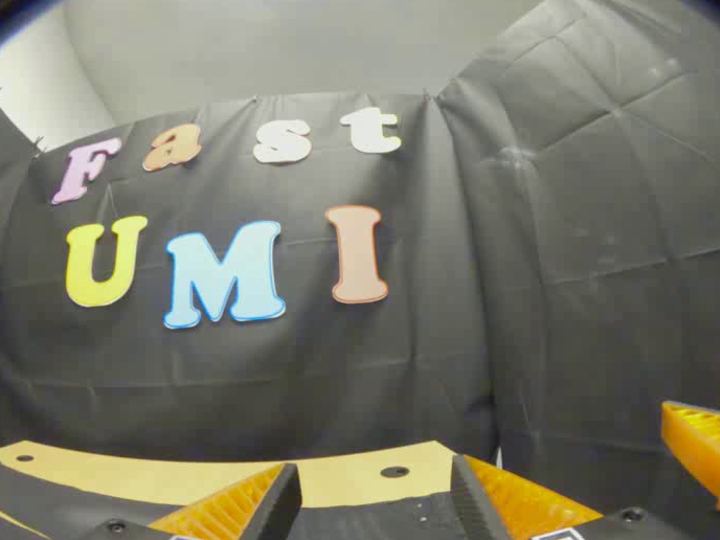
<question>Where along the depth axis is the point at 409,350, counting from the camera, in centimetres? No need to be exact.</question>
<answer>99</answer>
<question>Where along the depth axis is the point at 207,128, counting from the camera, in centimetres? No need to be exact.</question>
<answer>124</answer>
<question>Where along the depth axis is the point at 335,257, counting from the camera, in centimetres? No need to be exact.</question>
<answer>107</answer>
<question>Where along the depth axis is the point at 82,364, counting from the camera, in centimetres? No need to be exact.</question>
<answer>88</answer>
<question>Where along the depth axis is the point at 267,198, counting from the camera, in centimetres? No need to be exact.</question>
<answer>113</answer>
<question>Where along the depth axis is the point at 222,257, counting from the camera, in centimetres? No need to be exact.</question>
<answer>107</answer>
